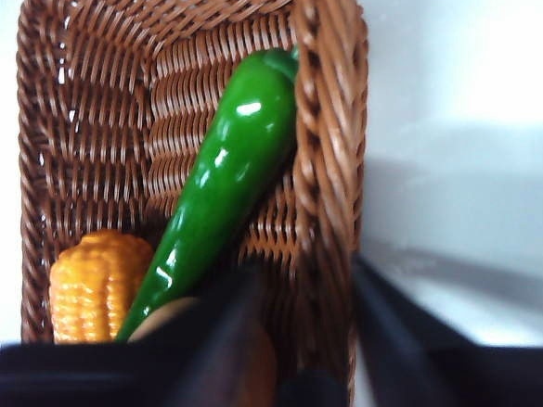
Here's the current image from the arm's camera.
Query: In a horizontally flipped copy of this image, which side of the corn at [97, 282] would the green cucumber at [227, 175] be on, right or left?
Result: left
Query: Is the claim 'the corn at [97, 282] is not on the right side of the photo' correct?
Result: yes
